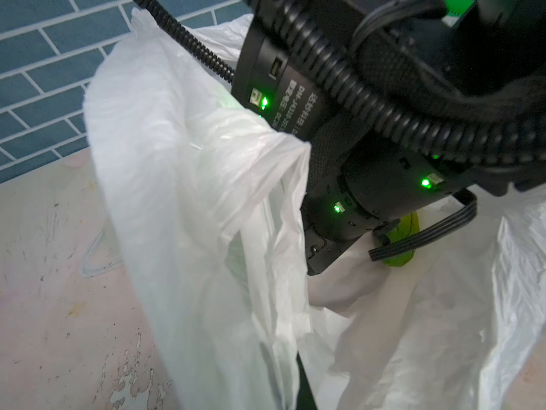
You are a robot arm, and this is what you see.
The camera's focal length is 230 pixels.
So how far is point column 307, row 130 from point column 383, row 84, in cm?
2.9
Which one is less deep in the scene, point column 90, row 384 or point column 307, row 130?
point column 307, row 130
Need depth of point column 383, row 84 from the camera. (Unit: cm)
7.5
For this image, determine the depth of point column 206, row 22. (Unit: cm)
50.3
